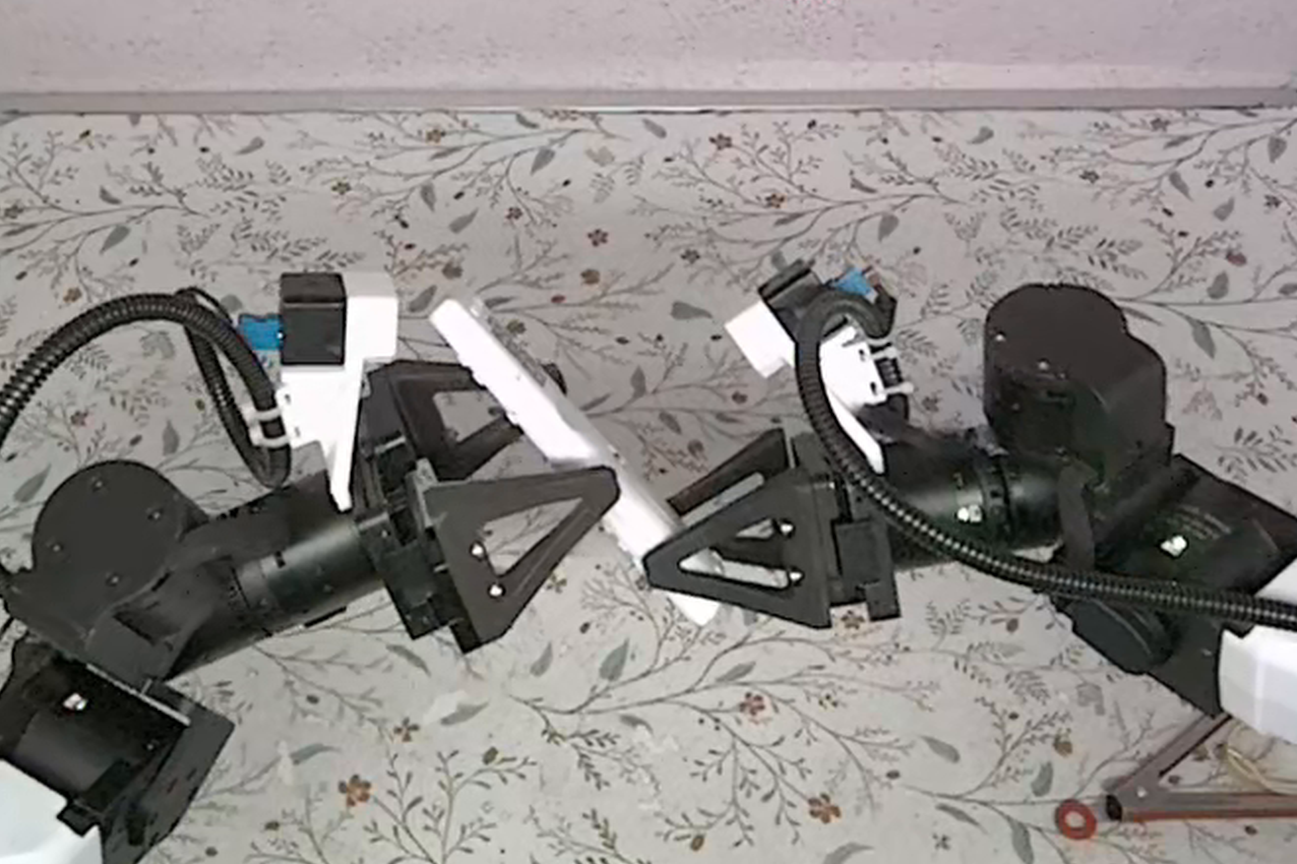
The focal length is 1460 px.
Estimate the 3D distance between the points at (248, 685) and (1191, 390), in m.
0.687
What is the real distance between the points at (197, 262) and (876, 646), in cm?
57.7
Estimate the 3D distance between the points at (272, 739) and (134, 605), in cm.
40.2
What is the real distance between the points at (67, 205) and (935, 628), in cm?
73.2
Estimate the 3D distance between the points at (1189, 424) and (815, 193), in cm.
32.5
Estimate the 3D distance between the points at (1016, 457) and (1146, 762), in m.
0.385
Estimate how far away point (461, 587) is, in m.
0.569
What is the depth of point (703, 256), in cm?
113.5
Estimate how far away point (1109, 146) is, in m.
1.213
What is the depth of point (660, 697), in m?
0.910
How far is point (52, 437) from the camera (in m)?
1.032
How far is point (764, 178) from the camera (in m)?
1.192
